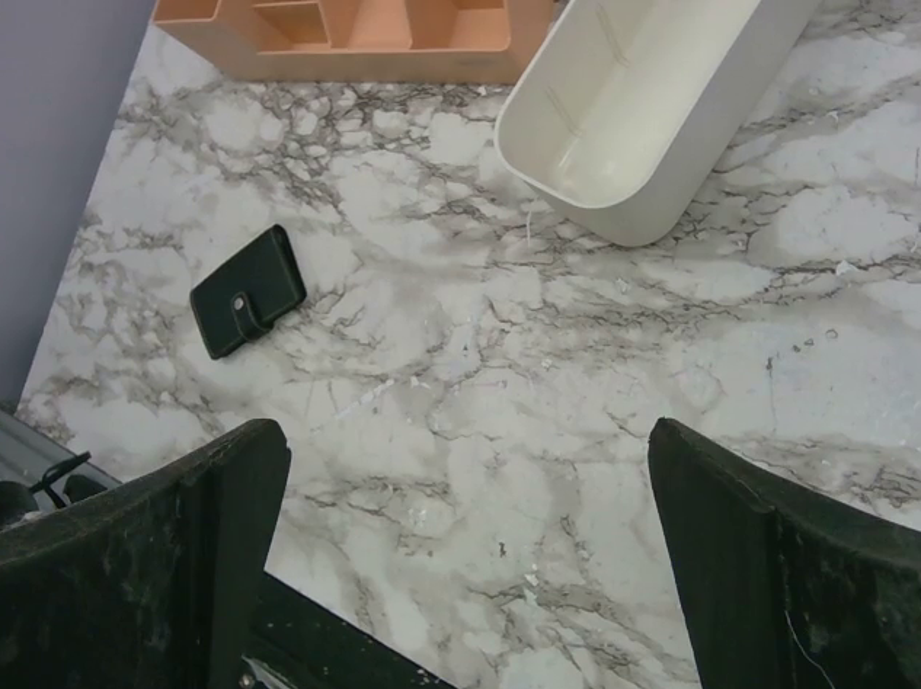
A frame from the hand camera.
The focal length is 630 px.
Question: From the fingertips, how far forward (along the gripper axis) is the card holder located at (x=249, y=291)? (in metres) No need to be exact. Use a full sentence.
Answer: The gripper's remaining advance to be level with the card holder located at (x=249, y=291) is 0.29 metres.

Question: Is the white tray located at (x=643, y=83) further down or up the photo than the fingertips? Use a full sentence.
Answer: In the photo, the white tray located at (x=643, y=83) appears further up.

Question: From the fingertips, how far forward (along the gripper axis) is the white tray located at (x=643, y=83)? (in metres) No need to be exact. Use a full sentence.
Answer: The gripper's remaining advance to be level with the white tray located at (x=643, y=83) is 0.32 metres.

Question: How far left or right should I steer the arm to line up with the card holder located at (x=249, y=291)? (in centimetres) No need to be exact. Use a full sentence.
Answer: For the fingers to line up with the card holder located at (x=249, y=291), the hand should shift 19 centimetres to the left.

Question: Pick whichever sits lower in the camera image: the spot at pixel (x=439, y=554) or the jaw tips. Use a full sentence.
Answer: In the camera image, the spot at pixel (x=439, y=554) appears lower than the jaw tips.

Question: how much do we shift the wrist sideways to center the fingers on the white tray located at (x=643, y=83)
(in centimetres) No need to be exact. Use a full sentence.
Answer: Laterally, the white tray located at (x=643, y=83) lies away from the gripper tips by 11 centimetres to the right.

